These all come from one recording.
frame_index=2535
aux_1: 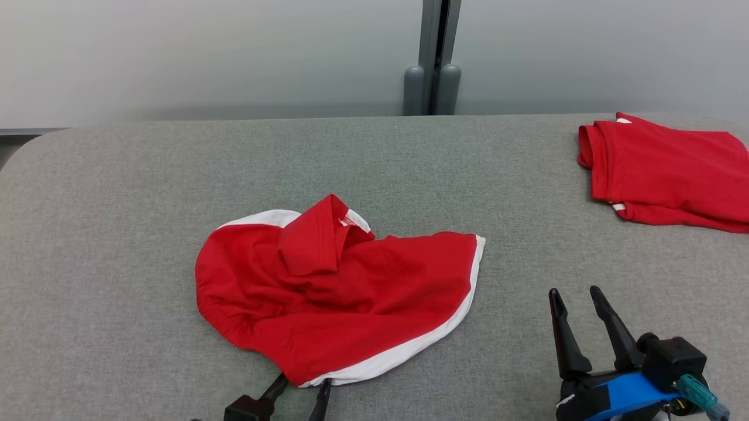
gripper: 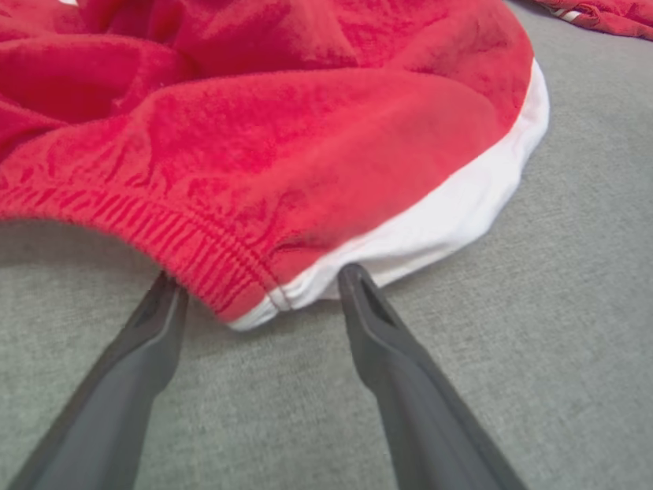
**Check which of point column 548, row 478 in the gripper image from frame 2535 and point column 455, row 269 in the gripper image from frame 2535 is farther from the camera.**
point column 455, row 269 in the gripper image from frame 2535

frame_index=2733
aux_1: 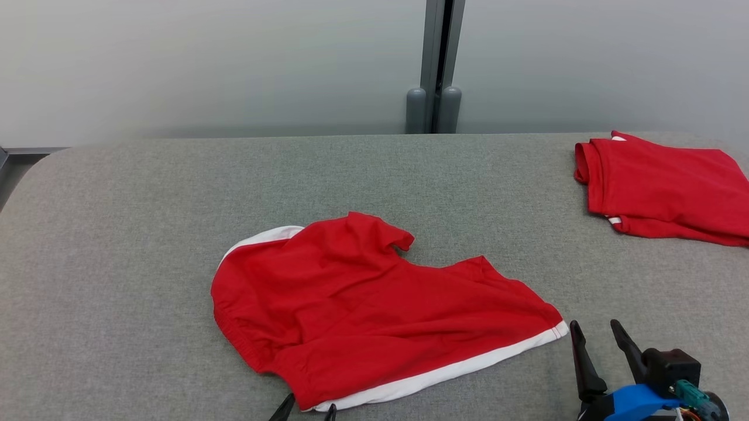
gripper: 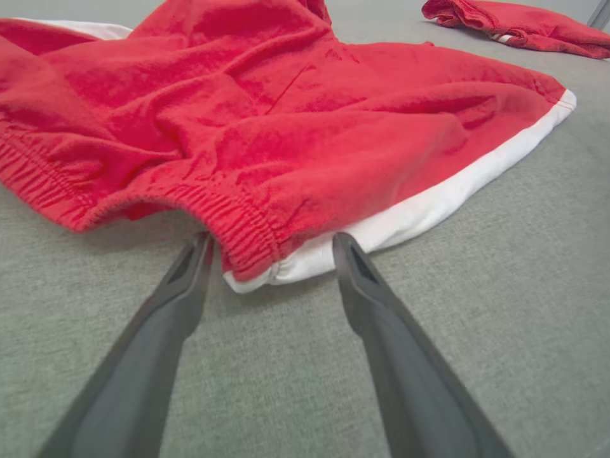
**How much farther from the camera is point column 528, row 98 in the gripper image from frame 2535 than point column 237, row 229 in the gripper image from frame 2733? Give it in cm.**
9.0

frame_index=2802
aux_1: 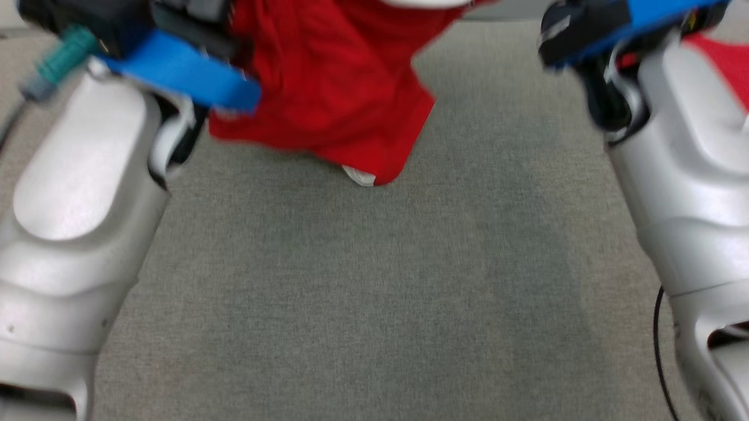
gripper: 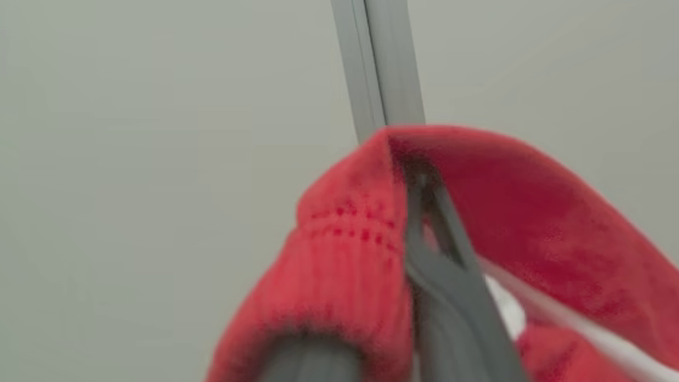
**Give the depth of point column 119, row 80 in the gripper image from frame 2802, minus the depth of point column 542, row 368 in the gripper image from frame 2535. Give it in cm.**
32.4

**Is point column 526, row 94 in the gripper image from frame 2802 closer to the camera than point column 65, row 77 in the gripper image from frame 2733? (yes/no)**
no

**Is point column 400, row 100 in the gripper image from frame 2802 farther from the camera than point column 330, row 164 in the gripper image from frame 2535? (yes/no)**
yes

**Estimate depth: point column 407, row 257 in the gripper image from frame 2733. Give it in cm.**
15.9

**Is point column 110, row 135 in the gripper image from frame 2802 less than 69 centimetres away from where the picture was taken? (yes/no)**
yes

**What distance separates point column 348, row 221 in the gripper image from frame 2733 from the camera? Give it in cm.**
14.2

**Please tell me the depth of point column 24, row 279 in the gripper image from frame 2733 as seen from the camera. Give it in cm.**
12.0

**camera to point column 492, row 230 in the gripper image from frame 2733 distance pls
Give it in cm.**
17.8

